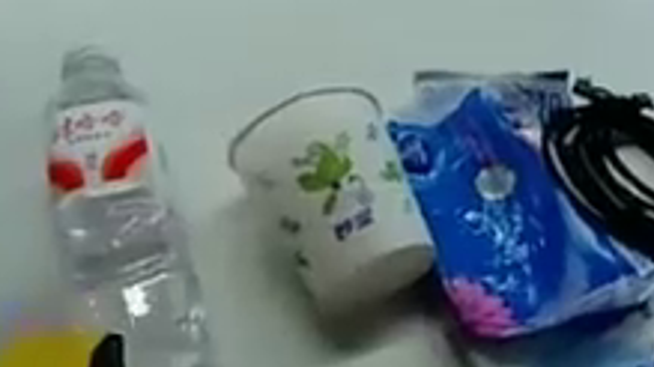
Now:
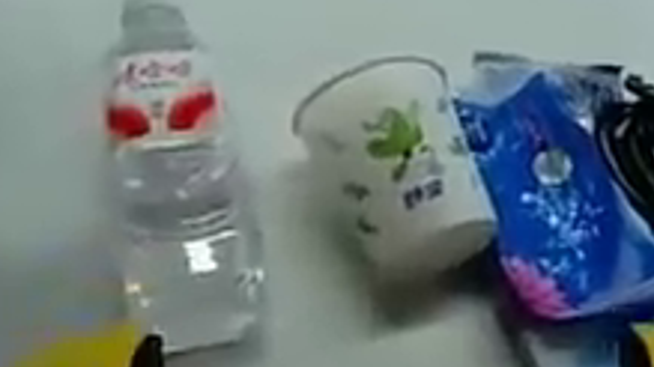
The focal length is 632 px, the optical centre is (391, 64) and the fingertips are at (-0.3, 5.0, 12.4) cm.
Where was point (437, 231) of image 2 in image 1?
[370, 260]
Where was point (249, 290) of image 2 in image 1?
[191, 331]
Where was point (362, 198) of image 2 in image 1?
[296, 232]
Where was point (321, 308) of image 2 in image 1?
[266, 341]
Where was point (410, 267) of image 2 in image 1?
[346, 298]
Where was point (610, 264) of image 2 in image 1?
[558, 275]
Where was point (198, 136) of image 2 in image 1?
[132, 184]
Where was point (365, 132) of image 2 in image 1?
[295, 167]
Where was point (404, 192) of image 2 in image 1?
[335, 225]
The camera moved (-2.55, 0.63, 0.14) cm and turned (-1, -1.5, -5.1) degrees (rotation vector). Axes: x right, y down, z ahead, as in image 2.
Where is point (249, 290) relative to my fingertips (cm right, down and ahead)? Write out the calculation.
Match in image 1: (191, 331)
Lens distortion: too large to triangulate
Depth ~ 23.2 cm
Right of the camera ~ -5.6 cm
Down from the camera ~ 8.9 cm
From the fingertips = (right, down, depth) - fingertips = (-5.6, 8.9, 23.2) - (-0.3, 5.0, 12.4) = (-5.3, 3.9, 10.8) cm
If I closed now, would that point be between the fingertips? no
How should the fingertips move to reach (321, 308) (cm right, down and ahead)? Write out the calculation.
Match in image 1: (266, 341)
Lens distortion: too large to triangulate
Depth ~ 24.2 cm
Right of the camera ~ -2.9 cm
Down from the camera ~ 9.9 cm
From the fingertips = (right, down, depth) - fingertips = (-2.9, 9.9, 24.2) - (-0.3, 5.0, 12.4) = (-2.6, 4.9, 11.8) cm
If I closed now, would that point be between the fingertips? no
